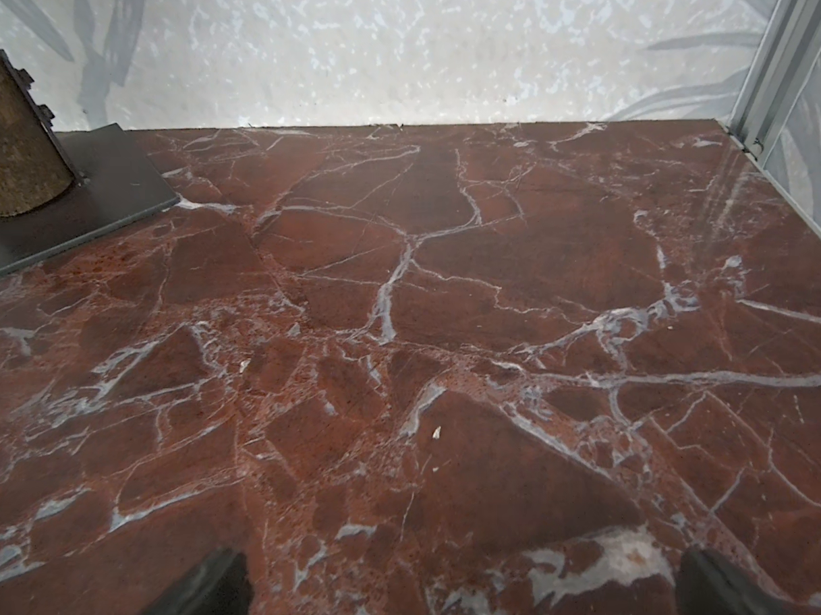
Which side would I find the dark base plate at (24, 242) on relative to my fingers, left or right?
Left.
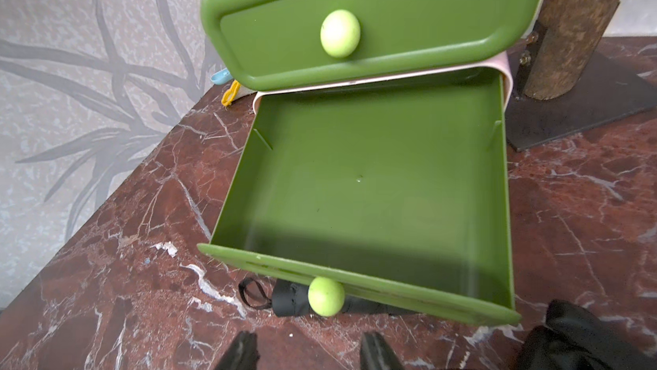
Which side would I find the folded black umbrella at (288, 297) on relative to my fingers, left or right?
Left.
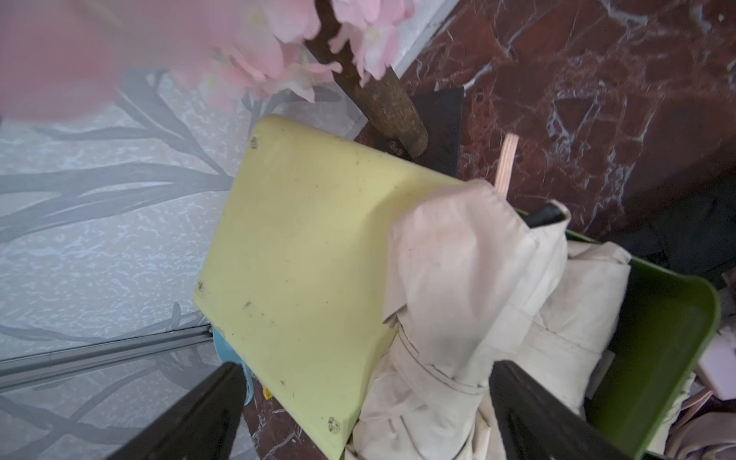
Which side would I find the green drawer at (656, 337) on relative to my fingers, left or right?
Right.
